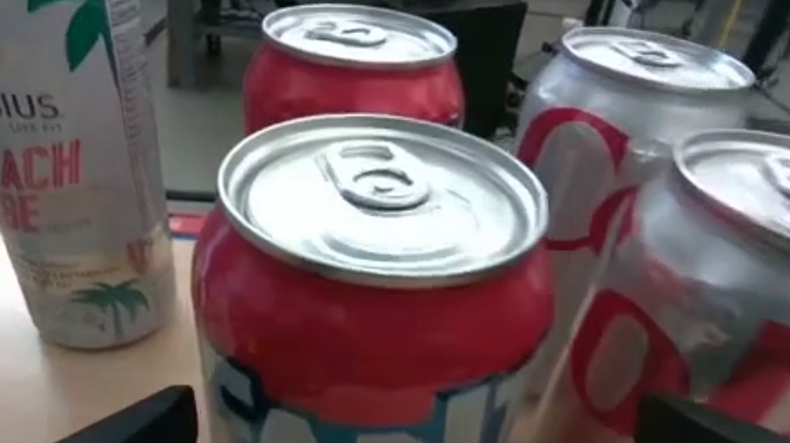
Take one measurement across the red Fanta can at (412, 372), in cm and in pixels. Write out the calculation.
Actual size ≈ 5.5 cm
Edges: (204, 372), (527, 372)
Size in the image = 527 - 204 = 323 px
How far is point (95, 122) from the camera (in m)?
0.176
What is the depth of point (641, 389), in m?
0.123
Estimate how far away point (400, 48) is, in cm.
16.0
